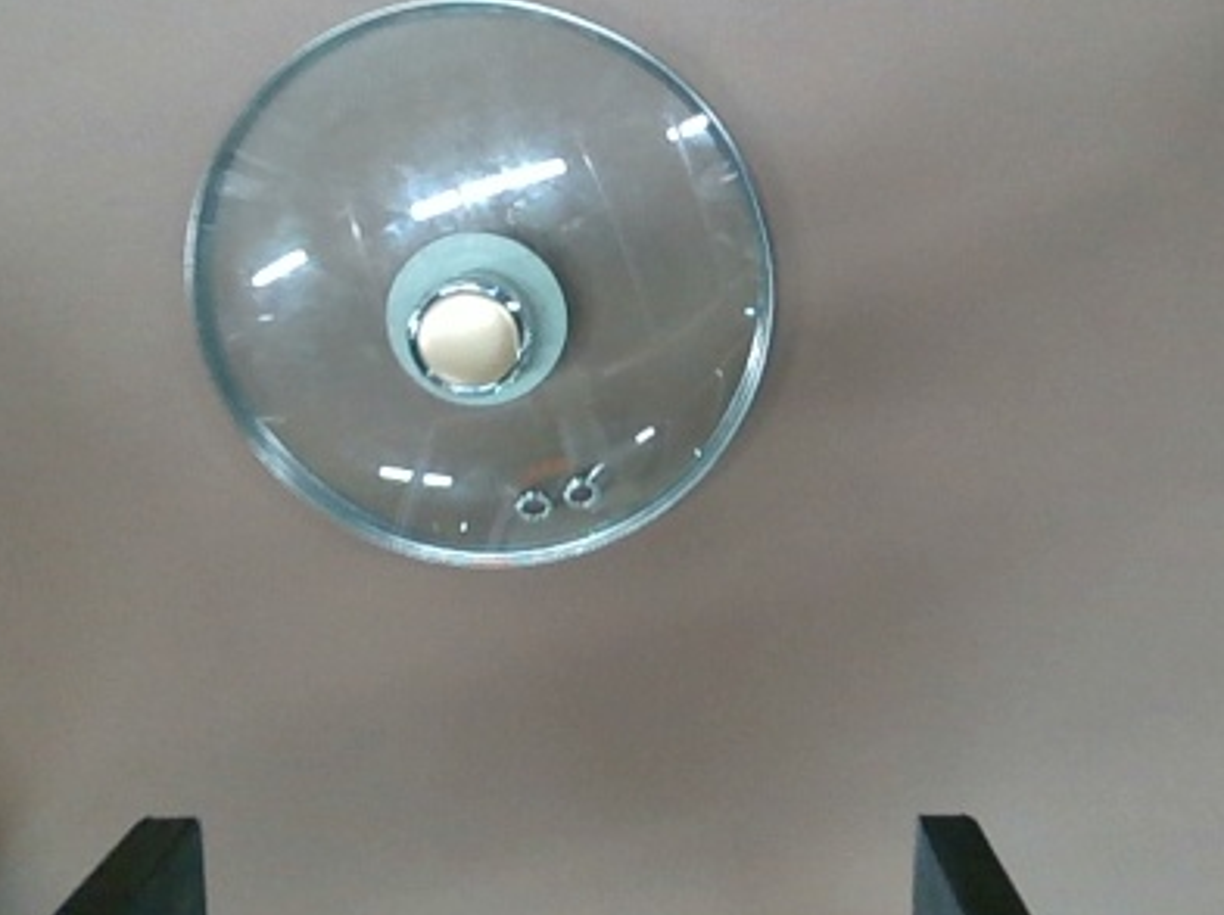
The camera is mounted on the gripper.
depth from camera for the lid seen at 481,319 44.5 cm
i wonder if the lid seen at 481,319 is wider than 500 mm Nope
